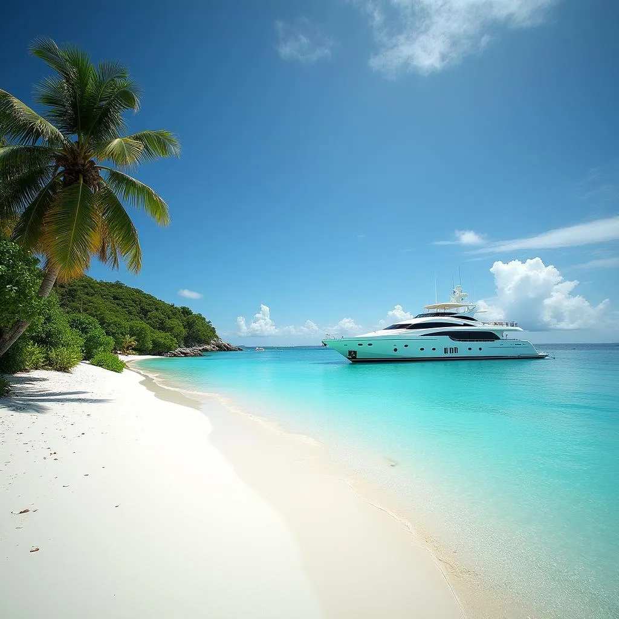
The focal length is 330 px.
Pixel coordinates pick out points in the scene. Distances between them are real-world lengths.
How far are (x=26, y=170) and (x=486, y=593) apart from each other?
1345 cm

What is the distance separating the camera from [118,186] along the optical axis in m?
10.4

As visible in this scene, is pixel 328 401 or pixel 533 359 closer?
pixel 328 401

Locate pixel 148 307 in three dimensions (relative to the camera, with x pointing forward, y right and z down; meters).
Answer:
(72.94, -35.76, -0.34)

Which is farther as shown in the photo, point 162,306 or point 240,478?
point 162,306

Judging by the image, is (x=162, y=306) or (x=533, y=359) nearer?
(x=533, y=359)

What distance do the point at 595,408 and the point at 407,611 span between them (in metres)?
13.9

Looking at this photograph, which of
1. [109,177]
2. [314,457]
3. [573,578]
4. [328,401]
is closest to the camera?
[573,578]

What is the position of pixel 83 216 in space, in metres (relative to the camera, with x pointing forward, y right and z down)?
(8.51, -5.86, -2.42)

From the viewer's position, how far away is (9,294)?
7113 mm

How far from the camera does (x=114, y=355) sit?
2169 centimetres

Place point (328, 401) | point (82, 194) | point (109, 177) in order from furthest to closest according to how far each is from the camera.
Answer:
1. point (328, 401)
2. point (109, 177)
3. point (82, 194)

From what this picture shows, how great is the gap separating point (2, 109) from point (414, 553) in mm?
12697

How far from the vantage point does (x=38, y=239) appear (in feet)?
30.4

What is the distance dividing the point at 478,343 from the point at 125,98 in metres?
39.0

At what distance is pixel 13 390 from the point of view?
8.69 meters

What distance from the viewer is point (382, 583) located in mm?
2828

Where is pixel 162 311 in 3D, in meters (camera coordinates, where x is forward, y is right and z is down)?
(75.50, -33.68, 0.49)

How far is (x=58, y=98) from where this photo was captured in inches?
378

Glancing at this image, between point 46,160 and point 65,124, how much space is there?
133cm

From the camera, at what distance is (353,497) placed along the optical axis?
4574 mm

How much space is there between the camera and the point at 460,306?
137 ft

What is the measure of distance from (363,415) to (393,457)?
12.9ft
